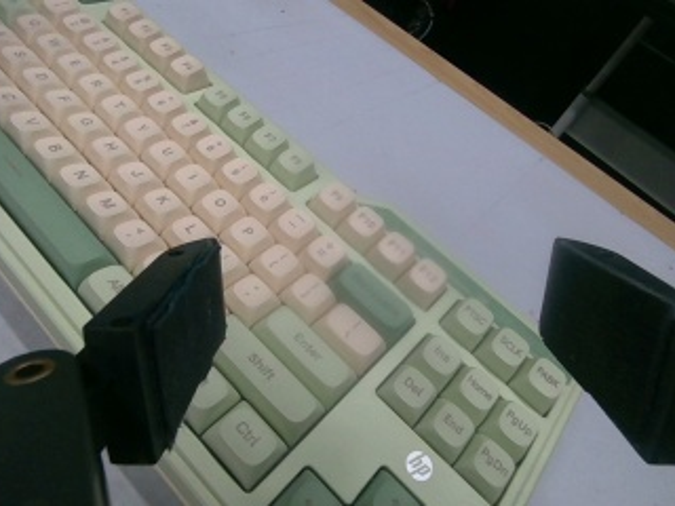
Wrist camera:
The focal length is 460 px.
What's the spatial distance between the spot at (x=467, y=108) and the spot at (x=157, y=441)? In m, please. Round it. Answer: roughly 0.40 metres
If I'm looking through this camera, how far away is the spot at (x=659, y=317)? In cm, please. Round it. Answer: roughly 7 centimetres
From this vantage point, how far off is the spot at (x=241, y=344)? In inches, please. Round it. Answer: roughly 6 inches
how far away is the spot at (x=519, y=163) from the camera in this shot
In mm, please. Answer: roughly 376 millimetres
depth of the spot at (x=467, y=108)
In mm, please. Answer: roughly 410 millimetres
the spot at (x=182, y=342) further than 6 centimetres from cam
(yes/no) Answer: yes
